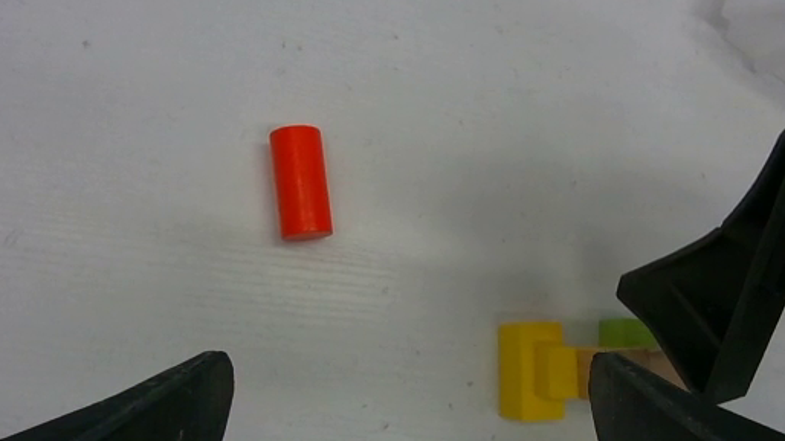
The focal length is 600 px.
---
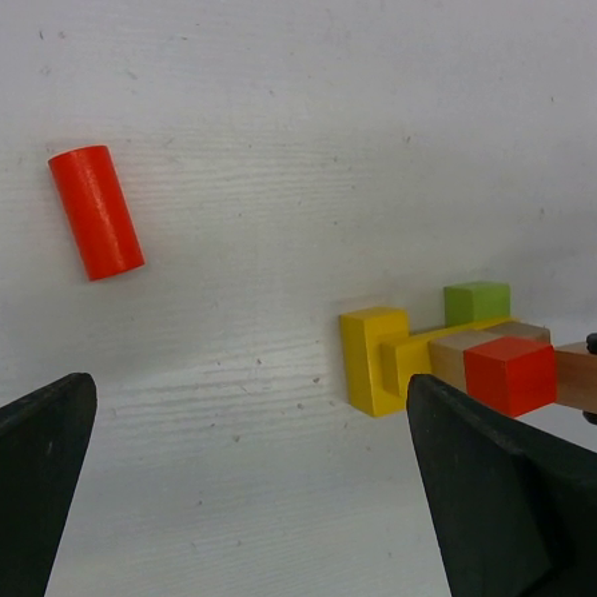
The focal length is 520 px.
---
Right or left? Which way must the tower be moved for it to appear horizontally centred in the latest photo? Left.
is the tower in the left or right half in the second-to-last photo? Right.
